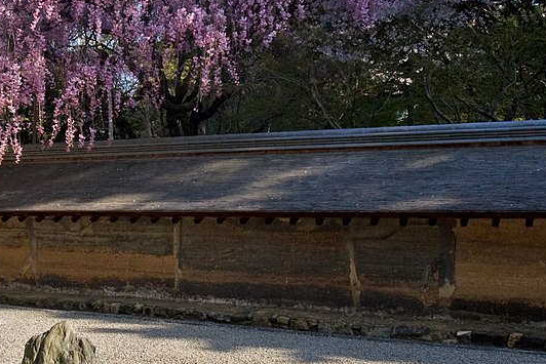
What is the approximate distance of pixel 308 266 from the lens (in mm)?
8894

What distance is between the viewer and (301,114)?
1530 centimetres

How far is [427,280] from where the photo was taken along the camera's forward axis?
8344 mm

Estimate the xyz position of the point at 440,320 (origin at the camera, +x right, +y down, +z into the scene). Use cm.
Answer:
(180, 150, 825)

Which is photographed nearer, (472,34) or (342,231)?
(342,231)

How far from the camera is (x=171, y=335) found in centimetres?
815

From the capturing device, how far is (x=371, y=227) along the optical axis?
28.2 feet

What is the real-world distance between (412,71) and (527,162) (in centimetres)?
637

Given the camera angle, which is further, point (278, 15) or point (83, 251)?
point (278, 15)

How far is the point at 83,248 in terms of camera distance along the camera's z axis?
33.4 ft

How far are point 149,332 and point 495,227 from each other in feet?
12.8

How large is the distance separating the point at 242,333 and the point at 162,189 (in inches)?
99.9

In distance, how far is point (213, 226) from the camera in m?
9.41

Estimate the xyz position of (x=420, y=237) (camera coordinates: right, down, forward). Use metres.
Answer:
(1.59, 0.61, 8.39)

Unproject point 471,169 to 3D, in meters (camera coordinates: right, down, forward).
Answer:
(2.20, -0.13, 8.68)

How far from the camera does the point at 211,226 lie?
9421 mm

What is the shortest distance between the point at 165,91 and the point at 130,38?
1662 mm

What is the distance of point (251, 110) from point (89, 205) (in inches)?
247

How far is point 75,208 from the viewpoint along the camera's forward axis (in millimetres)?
9837

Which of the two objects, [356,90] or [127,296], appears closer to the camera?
[127,296]

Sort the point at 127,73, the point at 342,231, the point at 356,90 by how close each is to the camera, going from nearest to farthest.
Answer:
the point at 342,231, the point at 127,73, the point at 356,90

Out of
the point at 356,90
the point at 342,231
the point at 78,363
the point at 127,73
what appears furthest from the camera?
the point at 356,90

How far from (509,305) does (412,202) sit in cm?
145
